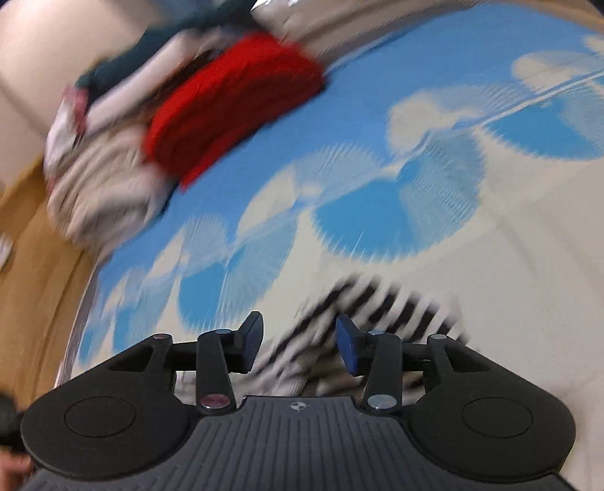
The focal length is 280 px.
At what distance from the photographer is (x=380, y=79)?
0.55 meters

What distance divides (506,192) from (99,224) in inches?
46.05

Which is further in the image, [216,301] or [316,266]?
[216,301]

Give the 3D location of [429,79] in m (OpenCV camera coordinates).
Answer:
(0.260, -0.354, 0.442)

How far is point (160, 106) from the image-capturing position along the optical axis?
2.370 feet

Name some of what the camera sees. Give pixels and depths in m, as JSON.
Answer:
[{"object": "striped garment", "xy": [377, 302], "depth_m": 0.275}]

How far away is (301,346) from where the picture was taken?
0.983ft

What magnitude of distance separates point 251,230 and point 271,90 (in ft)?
1.39

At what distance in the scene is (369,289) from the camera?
0.954 ft

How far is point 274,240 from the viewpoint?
17.14 inches

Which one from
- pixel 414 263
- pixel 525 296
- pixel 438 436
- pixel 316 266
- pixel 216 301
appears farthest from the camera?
pixel 216 301

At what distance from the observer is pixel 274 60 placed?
0.59 m

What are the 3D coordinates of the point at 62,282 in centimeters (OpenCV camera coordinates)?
(-98.3, 10.9, 86.0)

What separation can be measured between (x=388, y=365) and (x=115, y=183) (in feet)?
3.29

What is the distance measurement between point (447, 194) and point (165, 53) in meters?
0.83

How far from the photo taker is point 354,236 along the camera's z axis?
0.34m

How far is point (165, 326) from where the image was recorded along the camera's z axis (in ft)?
1.56
